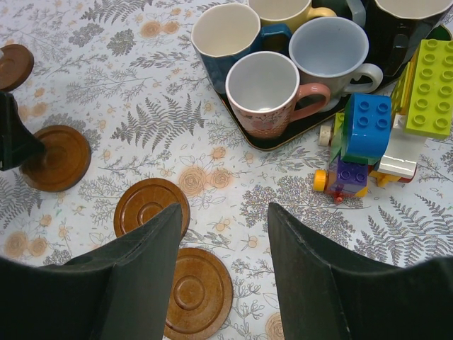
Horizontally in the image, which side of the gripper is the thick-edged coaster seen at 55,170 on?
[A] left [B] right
[A] left
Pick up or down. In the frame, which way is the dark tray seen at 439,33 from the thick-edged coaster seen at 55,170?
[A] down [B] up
[B] up
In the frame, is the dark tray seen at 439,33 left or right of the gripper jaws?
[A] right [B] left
[A] right
